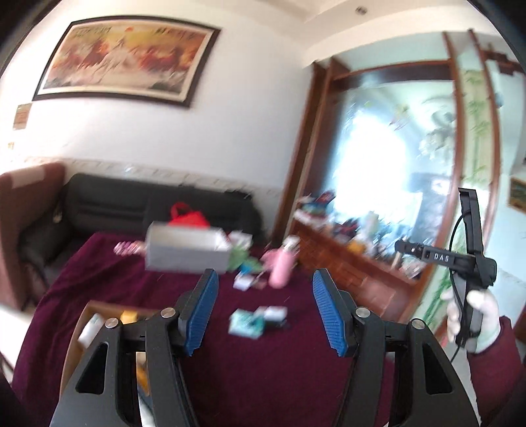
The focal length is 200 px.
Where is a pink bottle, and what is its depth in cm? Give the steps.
Pixel: (285, 255)
Edges: (273, 258), (294, 264)
Apparent size = sqrt((294 - 273)**2 + (264 - 258)**2) = 22 px
Actual size ~ 7.5 cm
Depth = focal length * actual size / apparent size = 200 * 7.5 / 22 = 68.2 cm
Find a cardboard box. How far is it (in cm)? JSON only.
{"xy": [107, 310], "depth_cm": 30.1}
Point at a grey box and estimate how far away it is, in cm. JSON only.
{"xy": [185, 249], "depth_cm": 58.6}
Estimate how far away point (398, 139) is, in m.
1.074
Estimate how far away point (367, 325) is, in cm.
6.5
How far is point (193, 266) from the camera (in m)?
0.618
